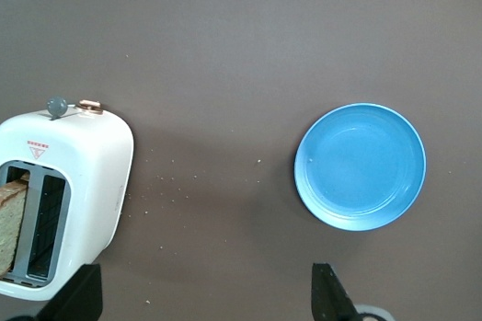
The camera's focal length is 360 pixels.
Moving the blue plate at pixel <361, 155> toward the toaster: is that a move to the left or to the right in this view?
=> Left.
Given a 10cm finger opening, is the blue plate at pixel <361, 155> too wide?
=> Yep.
